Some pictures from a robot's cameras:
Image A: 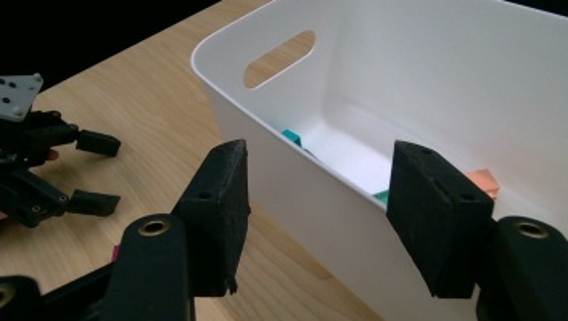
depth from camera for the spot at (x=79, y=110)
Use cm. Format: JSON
{"result_cm": 45.8}
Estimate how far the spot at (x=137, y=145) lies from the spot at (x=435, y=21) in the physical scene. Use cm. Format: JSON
{"result_cm": 32.6}
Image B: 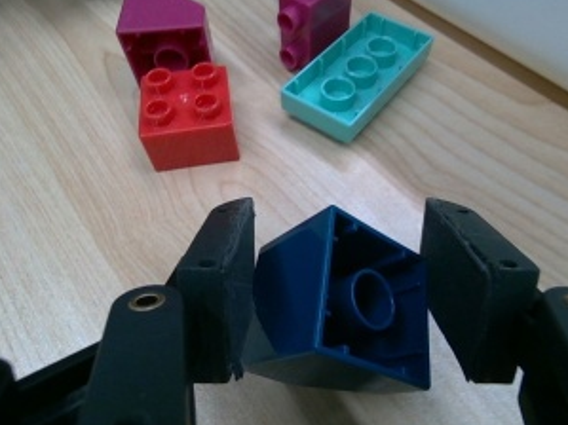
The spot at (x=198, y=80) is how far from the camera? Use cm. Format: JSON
{"result_cm": 14.7}
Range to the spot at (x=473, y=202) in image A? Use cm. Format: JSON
{"result_cm": 7.0}
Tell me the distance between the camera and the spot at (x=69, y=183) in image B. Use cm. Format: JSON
{"result_cm": 15.4}
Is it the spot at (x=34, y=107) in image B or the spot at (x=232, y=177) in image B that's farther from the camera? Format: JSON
{"result": "spot at (x=34, y=107) in image B"}
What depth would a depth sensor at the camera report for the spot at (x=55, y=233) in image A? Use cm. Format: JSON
{"result_cm": 33.4}
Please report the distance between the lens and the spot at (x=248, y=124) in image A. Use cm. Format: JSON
{"result_cm": 19.3}
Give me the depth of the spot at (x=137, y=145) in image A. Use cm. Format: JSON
{"result_cm": 40.0}
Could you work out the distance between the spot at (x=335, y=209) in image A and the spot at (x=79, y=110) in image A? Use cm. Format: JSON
{"result_cm": 41.6}
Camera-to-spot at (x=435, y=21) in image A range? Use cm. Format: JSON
{"result_cm": 26.7}
